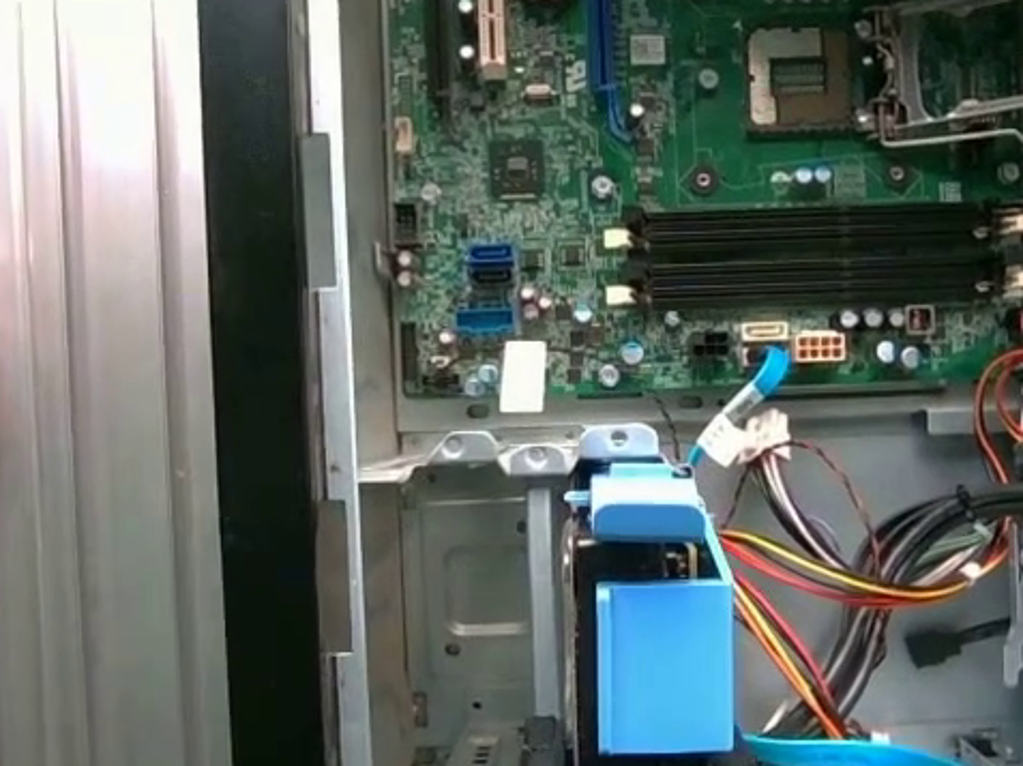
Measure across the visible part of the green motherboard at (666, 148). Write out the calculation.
Physical span ≈ 23.9 cm
Endpoints: (393, 148), (1019, 148)
Span in pixels = 1019 − 393 = 626 px
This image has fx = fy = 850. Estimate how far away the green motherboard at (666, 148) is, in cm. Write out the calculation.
Distance from the camera = focal length × physical span ÷ span in pixels = 850 × 23.9 ÷ 626 = 32.5 cm
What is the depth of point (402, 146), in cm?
31.8
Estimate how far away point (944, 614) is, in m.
0.341
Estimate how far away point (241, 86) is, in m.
0.168
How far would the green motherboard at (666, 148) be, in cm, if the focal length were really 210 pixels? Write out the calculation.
Distance from the camera = focal length × physical span ÷ span in pixels = 210 × 23.9 ÷ 626 = 8.0 cm
